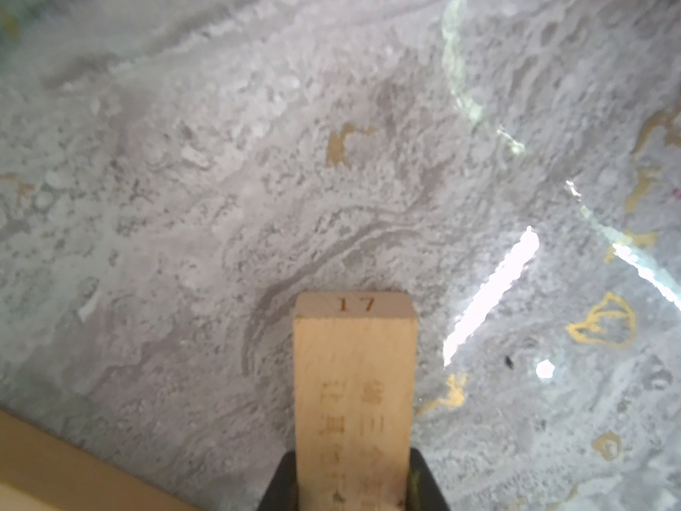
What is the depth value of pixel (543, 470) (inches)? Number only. 3.8
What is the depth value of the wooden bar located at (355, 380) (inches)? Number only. 2.9
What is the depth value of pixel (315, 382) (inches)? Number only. 2.9
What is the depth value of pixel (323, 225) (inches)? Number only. 3.2
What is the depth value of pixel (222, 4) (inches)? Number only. 2.8
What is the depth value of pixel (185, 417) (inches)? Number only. 3.7
